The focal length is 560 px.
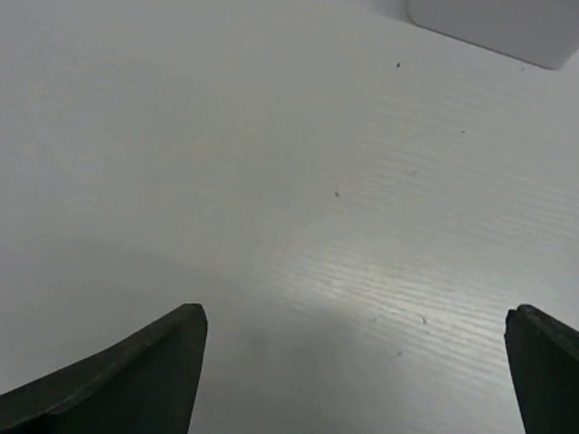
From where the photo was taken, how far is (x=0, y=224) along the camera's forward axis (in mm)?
293

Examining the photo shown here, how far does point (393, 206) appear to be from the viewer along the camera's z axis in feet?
0.923

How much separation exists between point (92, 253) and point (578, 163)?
0.252 meters

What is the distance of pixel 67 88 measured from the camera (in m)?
0.305

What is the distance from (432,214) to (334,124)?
0.227ft

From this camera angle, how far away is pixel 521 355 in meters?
0.130

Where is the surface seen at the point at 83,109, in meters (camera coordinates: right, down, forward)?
(-0.104, -0.054, 0.302)

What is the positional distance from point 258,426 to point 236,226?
3.84 inches

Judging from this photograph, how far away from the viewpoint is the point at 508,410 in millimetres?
258

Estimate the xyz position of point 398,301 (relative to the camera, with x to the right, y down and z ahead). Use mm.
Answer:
(54, 42, 272)

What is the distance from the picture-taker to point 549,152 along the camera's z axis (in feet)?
0.921

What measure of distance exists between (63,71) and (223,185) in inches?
4.06

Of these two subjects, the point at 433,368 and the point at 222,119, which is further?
the point at 222,119

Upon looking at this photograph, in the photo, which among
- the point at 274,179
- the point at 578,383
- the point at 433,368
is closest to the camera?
the point at 578,383

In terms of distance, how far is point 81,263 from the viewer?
28.7cm

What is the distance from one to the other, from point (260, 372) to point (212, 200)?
0.290ft

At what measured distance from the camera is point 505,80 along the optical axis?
290 millimetres

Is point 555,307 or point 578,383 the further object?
point 555,307

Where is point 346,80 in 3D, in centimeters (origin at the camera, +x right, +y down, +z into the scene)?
(3.1, -7.2, 29.6)

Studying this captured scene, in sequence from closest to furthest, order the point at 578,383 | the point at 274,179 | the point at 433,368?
the point at 578,383
the point at 433,368
the point at 274,179

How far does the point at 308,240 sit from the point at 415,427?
0.105 m

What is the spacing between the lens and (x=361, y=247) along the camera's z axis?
279mm

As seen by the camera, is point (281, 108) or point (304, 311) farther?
point (281, 108)
